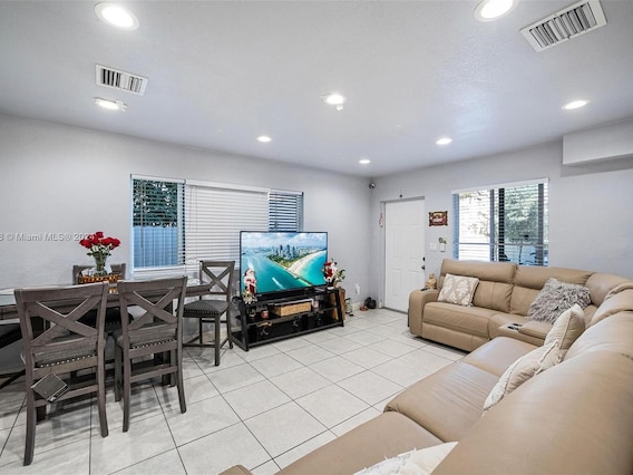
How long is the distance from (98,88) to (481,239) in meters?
4.82

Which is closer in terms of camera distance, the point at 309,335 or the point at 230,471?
the point at 230,471

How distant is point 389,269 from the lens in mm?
5687

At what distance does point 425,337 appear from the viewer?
3.91 m

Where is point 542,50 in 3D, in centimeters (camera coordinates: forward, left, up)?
(181, -138, 114)

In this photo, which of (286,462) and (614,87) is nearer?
(286,462)

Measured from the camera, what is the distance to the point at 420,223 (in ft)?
16.8

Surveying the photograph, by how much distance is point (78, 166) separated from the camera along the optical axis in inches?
120

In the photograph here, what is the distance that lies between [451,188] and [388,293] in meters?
2.28

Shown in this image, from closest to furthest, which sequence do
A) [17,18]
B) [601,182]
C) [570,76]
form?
[17,18], [570,76], [601,182]

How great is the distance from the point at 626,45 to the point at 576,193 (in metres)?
2.15

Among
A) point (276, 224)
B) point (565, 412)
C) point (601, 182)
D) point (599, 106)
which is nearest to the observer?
point (565, 412)

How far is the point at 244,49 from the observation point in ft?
5.80

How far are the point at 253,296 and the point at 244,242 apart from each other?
721mm

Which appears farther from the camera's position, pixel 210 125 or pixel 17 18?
pixel 210 125

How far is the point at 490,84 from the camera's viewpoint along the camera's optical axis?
7.33 ft

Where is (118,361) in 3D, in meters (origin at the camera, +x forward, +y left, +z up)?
(2.41, 1.69, -1.06)

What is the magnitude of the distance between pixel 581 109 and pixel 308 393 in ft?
11.7

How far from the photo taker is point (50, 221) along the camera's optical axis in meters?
2.92

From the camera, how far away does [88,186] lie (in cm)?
311

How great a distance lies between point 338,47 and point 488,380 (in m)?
2.29

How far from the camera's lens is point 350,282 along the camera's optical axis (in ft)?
18.2

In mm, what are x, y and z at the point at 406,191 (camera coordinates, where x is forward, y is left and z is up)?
(5287, -1617, 837)
